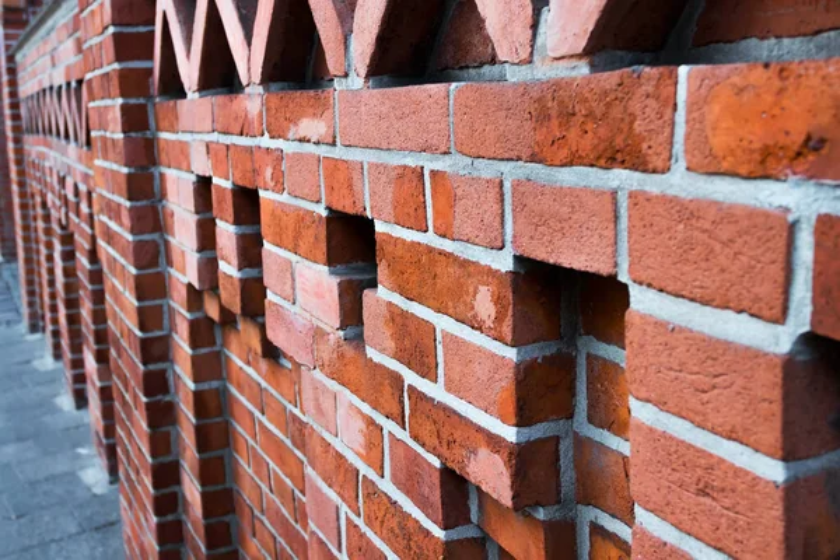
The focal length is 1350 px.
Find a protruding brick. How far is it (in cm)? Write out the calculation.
Position in the image: (711, 252)
Edge pixels: (629, 224), (787, 277)
Apparent size = sqrt((787 - 629)^2 + (277 - 224)^2) = 167 px
True size ≈ 10.4 cm
Depth = focal length * true size / apparent size = 1350 * 10.4 / 167 = 84.1 cm
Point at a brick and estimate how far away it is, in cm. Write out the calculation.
Position in the image: (571, 119)
Edge pixels: (457, 122), (672, 119)
Apparent size = sqrt((672 - 457)^2 + (122 - 119)^2) = 215 px
True size ≈ 15.0 cm
Depth = focal length * true size / apparent size = 1350 * 15.0 / 215 = 94.2 cm
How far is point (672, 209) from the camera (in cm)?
86.4
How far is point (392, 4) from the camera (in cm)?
115.5
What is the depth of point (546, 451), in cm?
108.3
